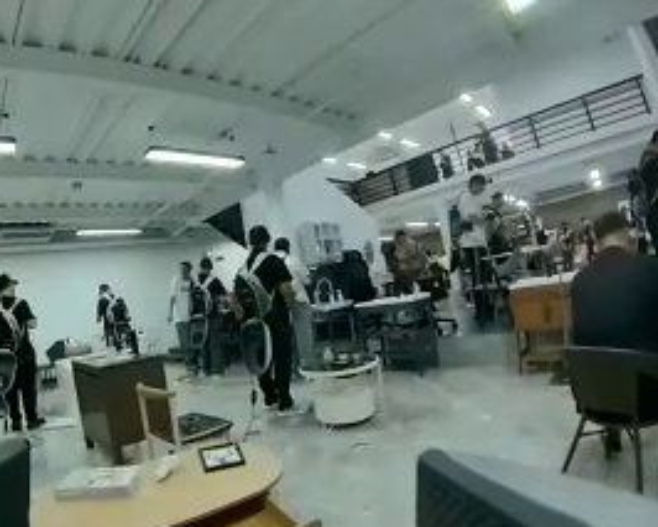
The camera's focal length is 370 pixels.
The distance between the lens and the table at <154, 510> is 3.0 feet.
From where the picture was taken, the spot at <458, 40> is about 10.1 feet away.
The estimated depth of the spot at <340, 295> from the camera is 15.8 feet.
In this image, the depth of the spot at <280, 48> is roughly 8.7 feet.
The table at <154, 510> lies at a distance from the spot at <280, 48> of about 9.8 feet.
